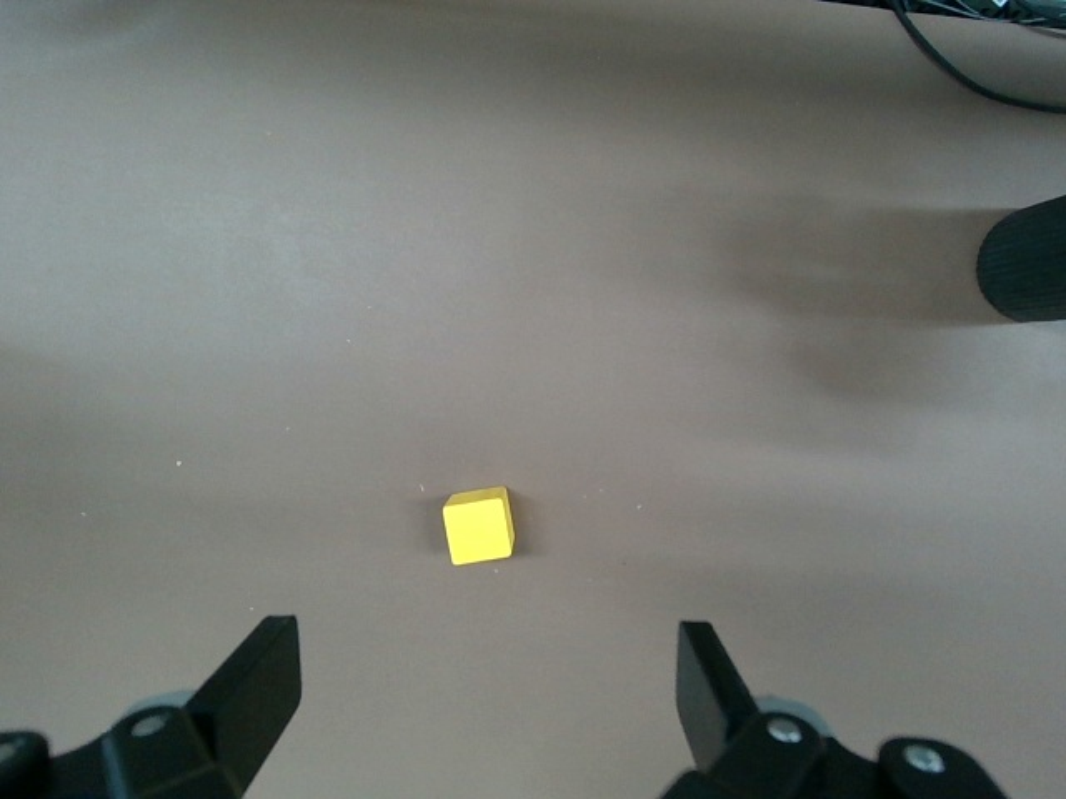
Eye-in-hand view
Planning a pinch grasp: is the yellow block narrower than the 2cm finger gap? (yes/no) no
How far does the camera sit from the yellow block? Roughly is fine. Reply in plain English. I'd say 52cm.
